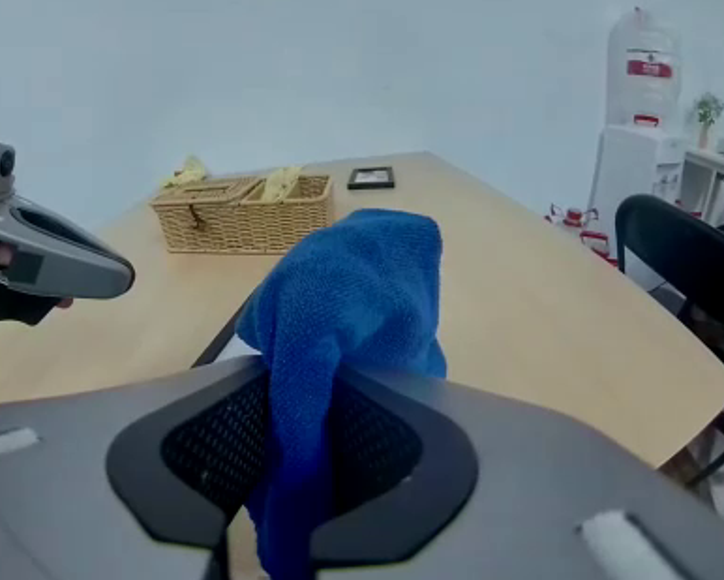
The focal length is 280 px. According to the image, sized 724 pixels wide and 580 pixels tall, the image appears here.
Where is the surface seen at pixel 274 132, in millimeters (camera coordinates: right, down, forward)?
(-292, -544, 848)

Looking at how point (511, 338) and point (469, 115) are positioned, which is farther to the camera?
point (469, 115)

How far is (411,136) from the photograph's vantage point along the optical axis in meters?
0.934

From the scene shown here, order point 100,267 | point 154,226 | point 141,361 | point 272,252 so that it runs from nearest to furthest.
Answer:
point 100,267 < point 141,361 < point 272,252 < point 154,226

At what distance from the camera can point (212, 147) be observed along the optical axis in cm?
83.6

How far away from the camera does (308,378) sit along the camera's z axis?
95mm

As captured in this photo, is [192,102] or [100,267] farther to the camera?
[192,102]

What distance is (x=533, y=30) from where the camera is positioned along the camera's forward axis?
2.478 ft

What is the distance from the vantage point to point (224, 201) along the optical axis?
0.368m

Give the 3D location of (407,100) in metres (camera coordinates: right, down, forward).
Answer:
(0.187, -0.644, 0.857)

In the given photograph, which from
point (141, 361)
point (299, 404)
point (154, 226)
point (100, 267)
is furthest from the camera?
point (154, 226)

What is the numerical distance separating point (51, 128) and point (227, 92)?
0.869 metres

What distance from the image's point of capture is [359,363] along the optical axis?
0.106 metres

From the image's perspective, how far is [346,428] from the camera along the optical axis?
0.325ft

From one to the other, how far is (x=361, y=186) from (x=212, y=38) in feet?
2.439

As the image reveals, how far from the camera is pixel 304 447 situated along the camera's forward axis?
100mm

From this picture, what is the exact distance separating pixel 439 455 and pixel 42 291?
7.70 inches

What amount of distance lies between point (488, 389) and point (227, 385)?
218 mm

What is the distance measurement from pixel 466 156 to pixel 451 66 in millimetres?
340

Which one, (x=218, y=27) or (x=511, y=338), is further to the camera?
(x=218, y=27)

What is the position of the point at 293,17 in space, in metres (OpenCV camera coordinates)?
(-0.182, -0.864, 0.628)

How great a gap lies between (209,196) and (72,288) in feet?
1.032

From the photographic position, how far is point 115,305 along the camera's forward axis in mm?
317
